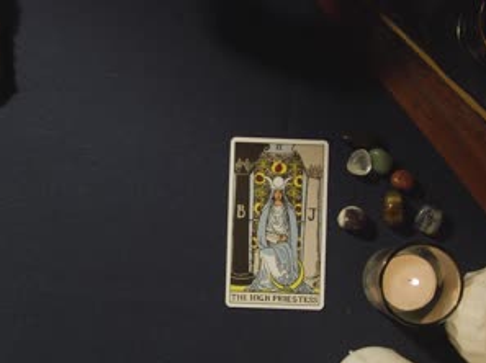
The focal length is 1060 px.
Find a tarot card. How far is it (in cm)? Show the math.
Location: (277, 223)
Endpoints: (274, 308), (279, 139)
Apparent size = √((279 − 274)² + (308 − 139)²) = 169 px
True size ≈ 11.8 cm
Distance = focal length × true size / apparent size = 1060 × 11.8 / 169 = 74.0 cm
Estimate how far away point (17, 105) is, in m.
0.741
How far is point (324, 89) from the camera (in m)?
0.744
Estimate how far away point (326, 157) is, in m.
0.741
